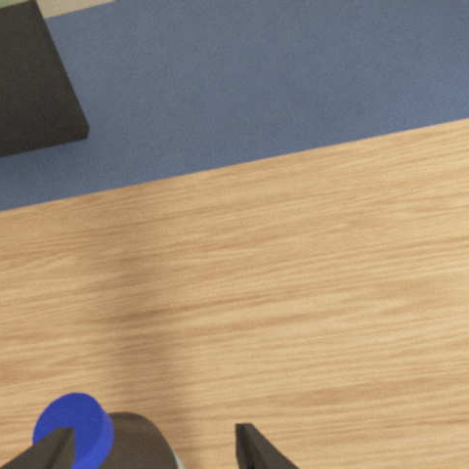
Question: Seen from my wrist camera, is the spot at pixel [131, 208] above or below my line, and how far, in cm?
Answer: 9.9 cm up.

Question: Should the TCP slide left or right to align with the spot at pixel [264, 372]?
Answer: Right.

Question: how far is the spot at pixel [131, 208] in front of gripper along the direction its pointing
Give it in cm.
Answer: 39.8 cm.

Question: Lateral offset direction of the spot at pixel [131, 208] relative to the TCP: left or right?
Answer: Left.

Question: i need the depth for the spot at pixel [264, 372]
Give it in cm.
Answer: 36.8 cm.

